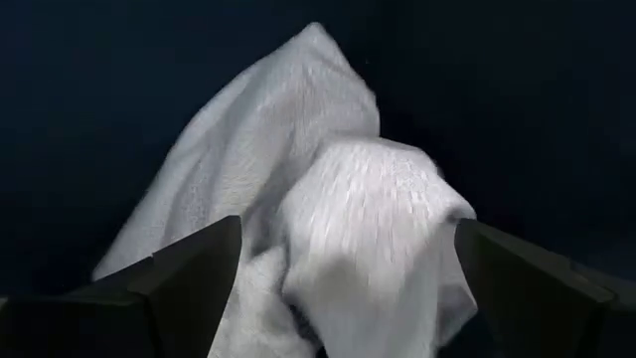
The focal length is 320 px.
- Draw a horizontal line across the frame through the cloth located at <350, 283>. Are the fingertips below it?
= no
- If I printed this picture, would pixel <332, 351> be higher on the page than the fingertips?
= no
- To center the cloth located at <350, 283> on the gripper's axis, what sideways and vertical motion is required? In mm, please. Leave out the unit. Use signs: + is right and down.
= (6, 55)
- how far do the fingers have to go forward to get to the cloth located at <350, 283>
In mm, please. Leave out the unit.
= 47
